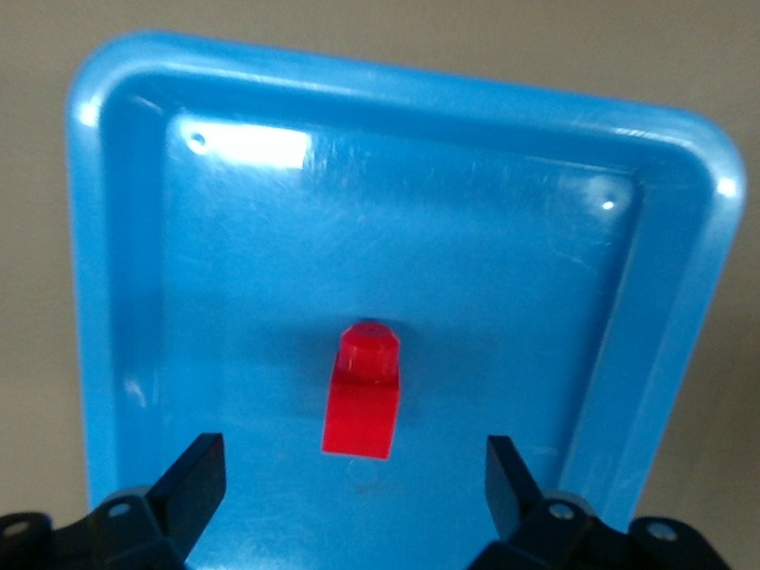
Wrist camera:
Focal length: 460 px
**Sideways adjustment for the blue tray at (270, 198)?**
Left by 4.0 centimeters.

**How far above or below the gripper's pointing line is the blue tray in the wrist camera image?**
Up by 9.9 centimeters.

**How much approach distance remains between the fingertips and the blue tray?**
Roughly 5.0 centimeters.

